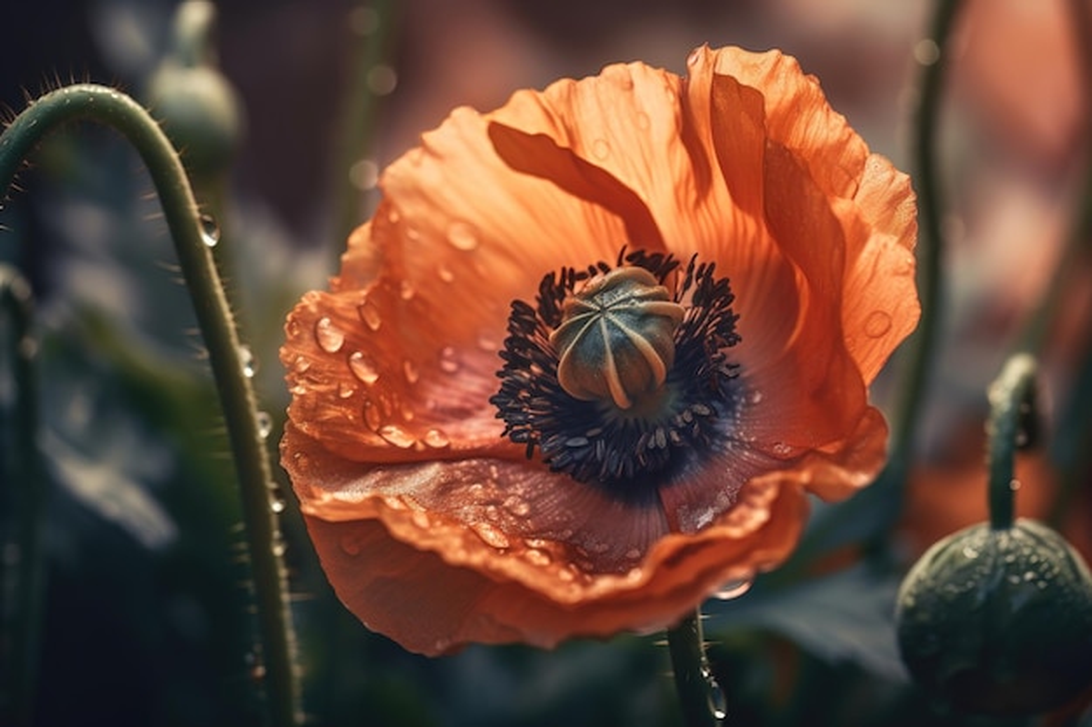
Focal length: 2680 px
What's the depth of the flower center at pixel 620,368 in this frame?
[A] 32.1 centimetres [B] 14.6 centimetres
A
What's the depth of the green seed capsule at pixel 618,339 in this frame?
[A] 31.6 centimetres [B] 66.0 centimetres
A
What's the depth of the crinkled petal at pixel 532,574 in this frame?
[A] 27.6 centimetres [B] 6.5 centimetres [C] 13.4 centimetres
A
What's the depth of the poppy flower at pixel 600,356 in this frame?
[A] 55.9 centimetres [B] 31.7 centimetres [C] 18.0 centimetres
B
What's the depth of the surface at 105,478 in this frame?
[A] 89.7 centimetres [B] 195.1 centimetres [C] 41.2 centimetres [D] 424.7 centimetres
C
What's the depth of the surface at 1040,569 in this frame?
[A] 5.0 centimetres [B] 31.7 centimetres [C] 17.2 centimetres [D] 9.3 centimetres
B
